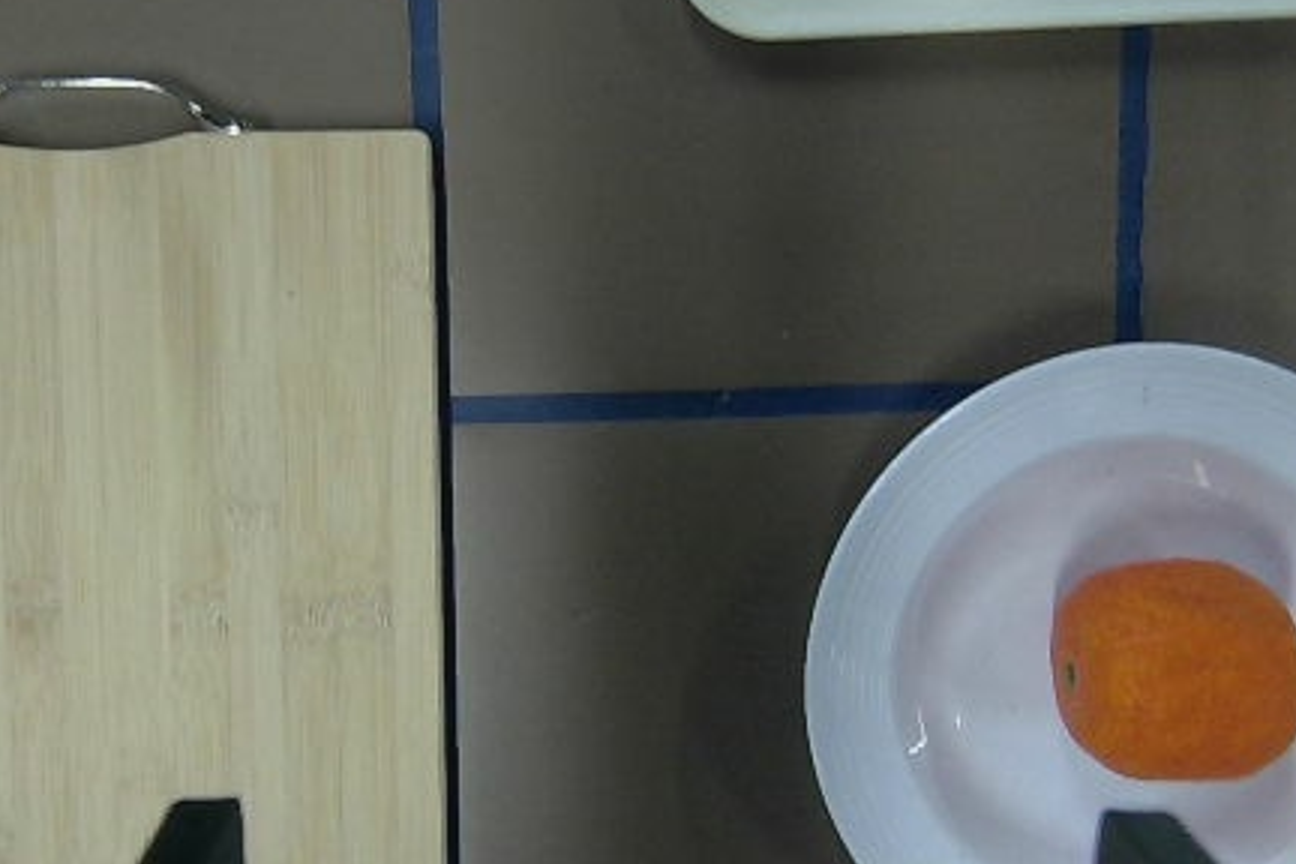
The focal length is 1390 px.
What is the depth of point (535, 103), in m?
0.475
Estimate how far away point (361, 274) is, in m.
0.472
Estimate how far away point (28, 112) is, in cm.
47.7
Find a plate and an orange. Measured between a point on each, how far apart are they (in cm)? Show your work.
Plate: at (1096, 460), depth ~ 46.0 cm
Orange: at (1174, 655), depth ~ 42.5 cm
Offset across the image ~ 5.9 cm
Depth offset = 46.0 - 42.5 = 3.5 cm
Distance = sqrt(offset across the image**2 + depth offset**2) = sqrt(5.9**2 + 3.5**2) = 6.9 cm
